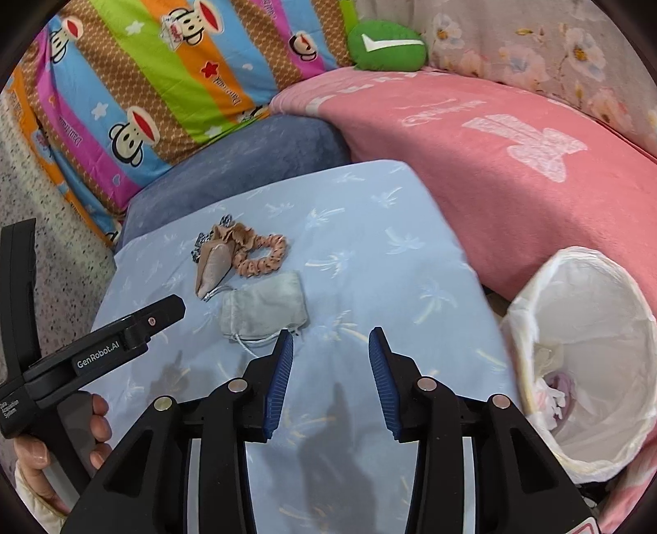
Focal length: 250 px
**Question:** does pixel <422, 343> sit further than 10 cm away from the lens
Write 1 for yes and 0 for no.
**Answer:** 1

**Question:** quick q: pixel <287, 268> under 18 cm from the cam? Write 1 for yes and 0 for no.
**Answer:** 0

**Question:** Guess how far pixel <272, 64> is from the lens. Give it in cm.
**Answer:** Approx. 70.6 cm.

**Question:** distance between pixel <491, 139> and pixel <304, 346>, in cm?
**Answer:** Approx. 41.1 cm.

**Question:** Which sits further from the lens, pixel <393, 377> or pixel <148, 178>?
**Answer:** Pixel <148, 178>.

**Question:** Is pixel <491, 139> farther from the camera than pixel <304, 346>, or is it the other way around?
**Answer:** Pixel <491, 139>.

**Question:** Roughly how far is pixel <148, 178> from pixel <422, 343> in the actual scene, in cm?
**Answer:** Approx. 101.5 cm.

